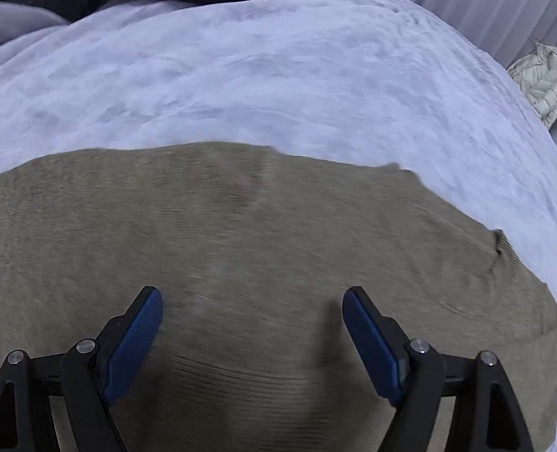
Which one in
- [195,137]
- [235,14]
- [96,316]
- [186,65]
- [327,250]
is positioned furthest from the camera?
[235,14]

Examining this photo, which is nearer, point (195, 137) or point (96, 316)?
point (96, 316)

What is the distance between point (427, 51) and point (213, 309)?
58.2cm

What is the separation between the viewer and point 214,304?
11.4 cm

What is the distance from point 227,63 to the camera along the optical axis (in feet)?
0.699

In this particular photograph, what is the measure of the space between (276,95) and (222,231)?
13.1 cm

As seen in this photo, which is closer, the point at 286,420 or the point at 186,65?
the point at 286,420

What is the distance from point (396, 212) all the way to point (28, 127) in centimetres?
27.4

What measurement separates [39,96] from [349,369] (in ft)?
0.990

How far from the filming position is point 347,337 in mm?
125

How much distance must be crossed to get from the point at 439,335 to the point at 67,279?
20.7cm

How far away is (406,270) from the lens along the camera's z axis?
15.0 cm

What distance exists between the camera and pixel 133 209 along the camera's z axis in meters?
0.116

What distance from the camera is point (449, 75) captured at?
1.219 ft

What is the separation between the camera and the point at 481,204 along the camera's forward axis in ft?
0.697

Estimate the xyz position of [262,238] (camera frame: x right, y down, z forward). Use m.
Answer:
(-0.008, 0.006, 0.134)

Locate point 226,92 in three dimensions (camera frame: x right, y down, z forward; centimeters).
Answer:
(-3.9, -10.4, 19.1)

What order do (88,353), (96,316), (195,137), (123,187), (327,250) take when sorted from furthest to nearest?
(195,137) → (327,250) → (123,187) → (96,316) → (88,353)

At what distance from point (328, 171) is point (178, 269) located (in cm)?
10.5

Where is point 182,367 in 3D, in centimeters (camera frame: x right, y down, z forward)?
(-3.9, 6.1, 9.9)

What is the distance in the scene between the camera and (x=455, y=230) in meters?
0.178

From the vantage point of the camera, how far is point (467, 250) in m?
0.175

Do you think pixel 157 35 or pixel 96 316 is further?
pixel 157 35
